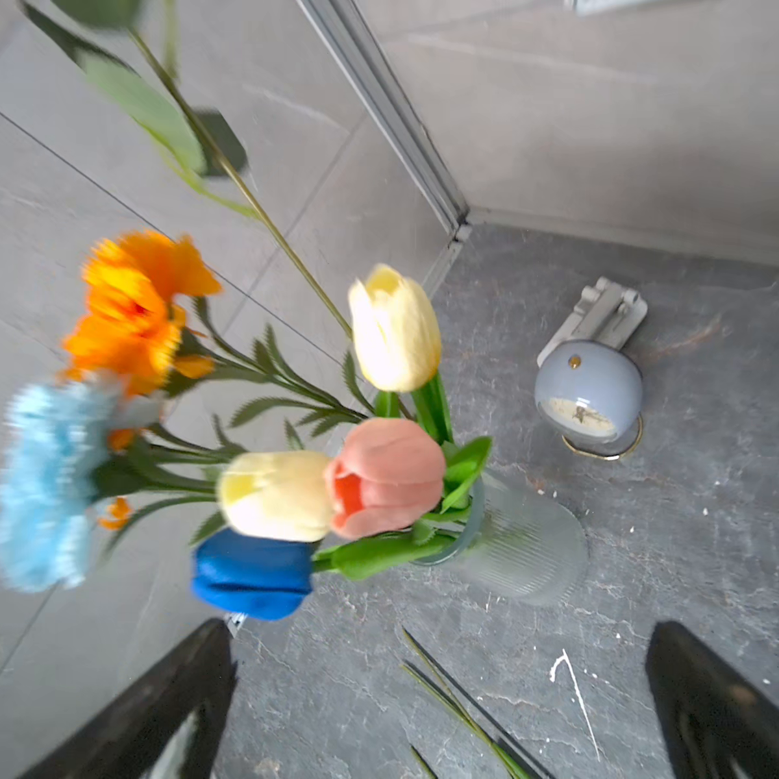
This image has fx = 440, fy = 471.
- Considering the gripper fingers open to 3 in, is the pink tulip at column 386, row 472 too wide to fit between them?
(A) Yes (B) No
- B
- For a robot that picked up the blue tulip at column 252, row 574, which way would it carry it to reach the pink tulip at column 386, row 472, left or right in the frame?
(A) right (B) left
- A
